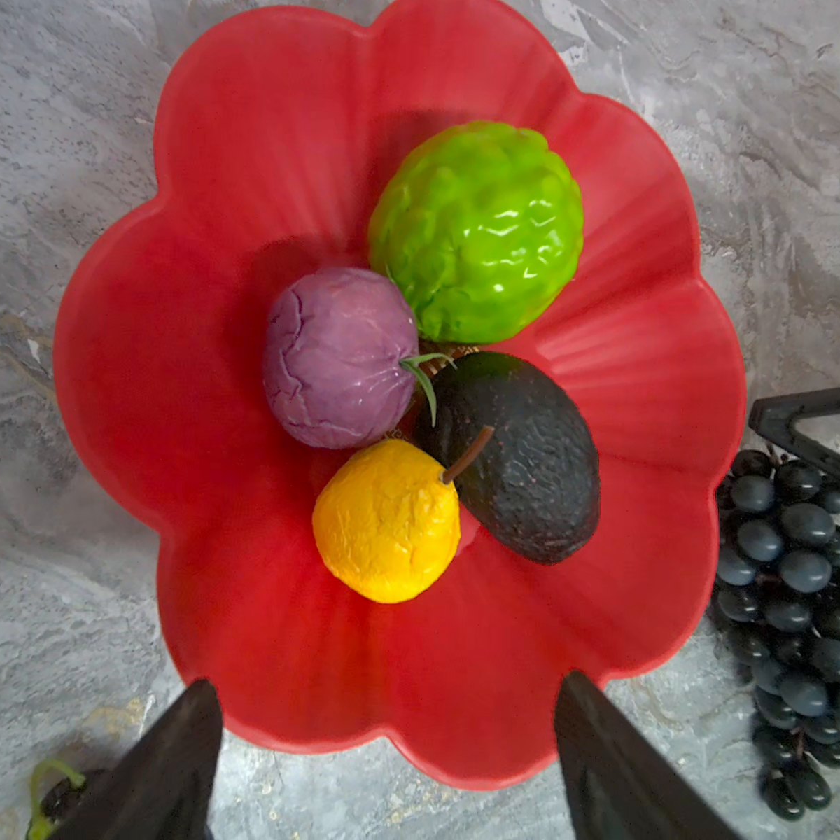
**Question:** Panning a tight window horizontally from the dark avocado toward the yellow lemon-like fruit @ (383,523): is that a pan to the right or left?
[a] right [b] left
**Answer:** b

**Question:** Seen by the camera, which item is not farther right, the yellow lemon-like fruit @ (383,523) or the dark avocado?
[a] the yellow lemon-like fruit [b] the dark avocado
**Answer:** a

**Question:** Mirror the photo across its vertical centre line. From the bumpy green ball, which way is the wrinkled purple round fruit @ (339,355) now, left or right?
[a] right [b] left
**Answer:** a

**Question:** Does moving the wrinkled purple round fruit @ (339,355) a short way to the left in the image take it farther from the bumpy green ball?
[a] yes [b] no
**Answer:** a

